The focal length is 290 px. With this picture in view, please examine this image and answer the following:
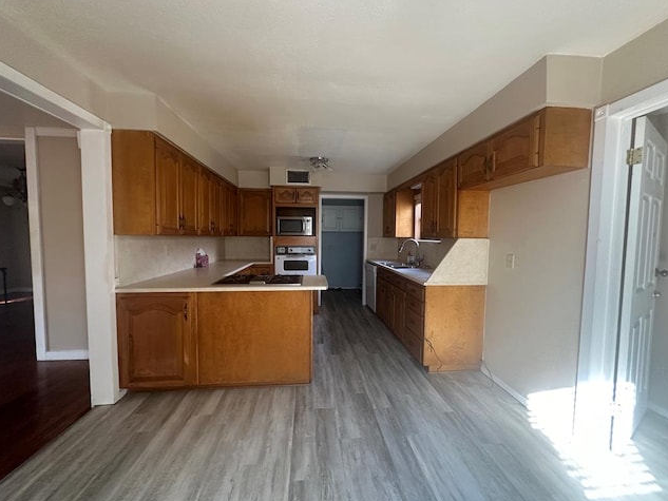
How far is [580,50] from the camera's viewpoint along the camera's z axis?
64.9 inches

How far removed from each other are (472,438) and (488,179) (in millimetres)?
1869

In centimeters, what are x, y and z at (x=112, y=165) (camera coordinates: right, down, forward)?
(-171, -66, 224)

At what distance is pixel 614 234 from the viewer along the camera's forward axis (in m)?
1.68

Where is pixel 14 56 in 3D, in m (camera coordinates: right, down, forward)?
(-1.66, -1.01, 1.51)

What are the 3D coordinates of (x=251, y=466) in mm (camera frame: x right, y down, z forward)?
(-476, 1251, 1670)

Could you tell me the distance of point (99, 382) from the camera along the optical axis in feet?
7.41

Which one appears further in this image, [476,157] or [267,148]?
[267,148]

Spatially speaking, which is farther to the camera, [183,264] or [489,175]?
[183,264]

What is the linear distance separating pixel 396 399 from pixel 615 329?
1.54 m

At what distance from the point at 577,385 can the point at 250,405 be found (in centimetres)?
229

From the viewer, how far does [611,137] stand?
167 cm

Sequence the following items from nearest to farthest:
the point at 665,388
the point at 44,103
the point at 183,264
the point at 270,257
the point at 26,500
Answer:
the point at 26,500
the point at 44,103
the point at 665,388
the point at 183,264
the point at 270,257

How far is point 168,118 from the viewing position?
2.43 meters

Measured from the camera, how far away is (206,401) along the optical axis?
2.34 m

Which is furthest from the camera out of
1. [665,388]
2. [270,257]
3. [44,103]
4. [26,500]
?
[270,257]

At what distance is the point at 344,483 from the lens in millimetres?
1555

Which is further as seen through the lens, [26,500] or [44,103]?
[44,103]

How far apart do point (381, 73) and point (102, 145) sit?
2.09 metres

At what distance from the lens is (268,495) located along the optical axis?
1.48m

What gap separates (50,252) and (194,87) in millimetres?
2464

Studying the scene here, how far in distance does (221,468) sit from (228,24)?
7.85 feet

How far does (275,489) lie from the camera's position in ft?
4.97
